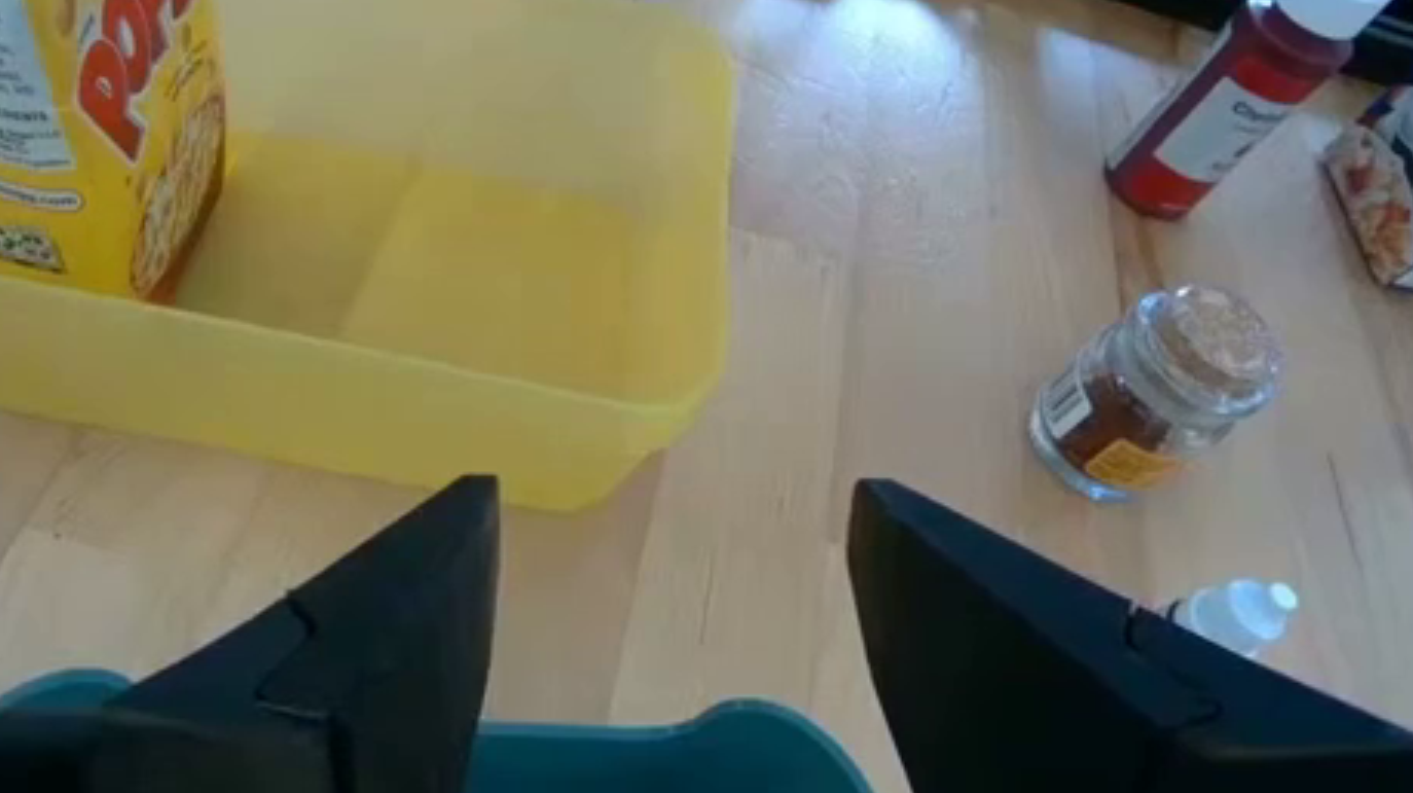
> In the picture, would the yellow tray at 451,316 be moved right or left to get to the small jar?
right
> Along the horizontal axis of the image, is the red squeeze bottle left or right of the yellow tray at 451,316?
right
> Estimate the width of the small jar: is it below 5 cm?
yes
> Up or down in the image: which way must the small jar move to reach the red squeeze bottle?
up
